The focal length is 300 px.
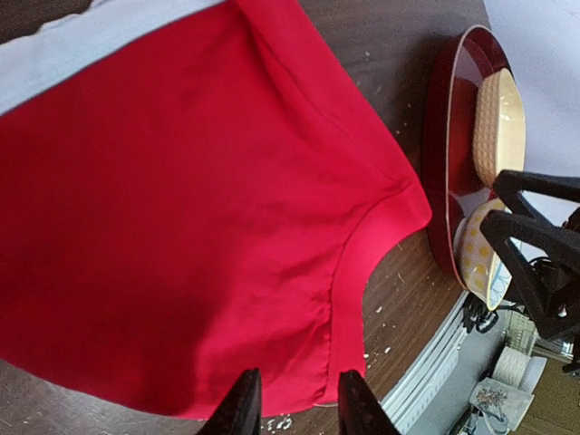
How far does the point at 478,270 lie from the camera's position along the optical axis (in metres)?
0.241

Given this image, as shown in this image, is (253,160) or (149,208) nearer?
(149,208)

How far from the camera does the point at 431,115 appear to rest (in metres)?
0.211

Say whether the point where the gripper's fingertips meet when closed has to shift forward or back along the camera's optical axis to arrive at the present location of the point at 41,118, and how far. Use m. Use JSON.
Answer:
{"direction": "back", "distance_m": 0.018}

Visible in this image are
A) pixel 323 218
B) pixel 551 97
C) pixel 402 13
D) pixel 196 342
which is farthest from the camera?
pixel 551 97

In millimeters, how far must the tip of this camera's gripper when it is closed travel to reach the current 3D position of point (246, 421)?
28

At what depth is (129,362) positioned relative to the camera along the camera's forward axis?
0.102 metres

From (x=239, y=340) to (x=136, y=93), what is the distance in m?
0.113

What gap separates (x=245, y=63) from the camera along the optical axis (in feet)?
0.380

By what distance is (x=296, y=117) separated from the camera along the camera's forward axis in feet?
0.433

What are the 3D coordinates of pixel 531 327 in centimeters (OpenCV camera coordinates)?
(62.6, 27.2, 62.4)

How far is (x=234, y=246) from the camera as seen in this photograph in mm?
129

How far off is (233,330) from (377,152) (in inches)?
4.42

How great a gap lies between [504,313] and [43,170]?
75.3cm

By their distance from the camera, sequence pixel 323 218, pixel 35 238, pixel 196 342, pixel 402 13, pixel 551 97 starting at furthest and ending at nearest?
pixel 551 97 > pixel 402 13 > pixel 323 218 > pixel 196 342 > pixel 35 238

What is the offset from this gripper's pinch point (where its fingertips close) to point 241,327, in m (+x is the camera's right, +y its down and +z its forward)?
(-0.027, -0.006, 0.039)

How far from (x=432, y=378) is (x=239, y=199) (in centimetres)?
35.3

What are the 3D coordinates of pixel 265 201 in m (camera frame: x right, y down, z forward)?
(-0.015, -0.011, 0.136)

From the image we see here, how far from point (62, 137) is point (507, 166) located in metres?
0.416

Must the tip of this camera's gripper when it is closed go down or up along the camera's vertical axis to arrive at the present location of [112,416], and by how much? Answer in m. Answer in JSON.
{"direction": "down", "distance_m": 0.042}

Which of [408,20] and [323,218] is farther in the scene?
[408,20]

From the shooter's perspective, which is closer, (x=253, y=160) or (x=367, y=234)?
(x=253, y=160)

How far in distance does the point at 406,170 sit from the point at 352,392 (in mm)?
123

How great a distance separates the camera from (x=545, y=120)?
1.296ft

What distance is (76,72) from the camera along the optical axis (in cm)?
7.9

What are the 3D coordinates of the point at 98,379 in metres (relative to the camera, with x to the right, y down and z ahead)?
(-0.081, 0.062, 0.094)

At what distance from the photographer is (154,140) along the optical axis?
0.103 meters
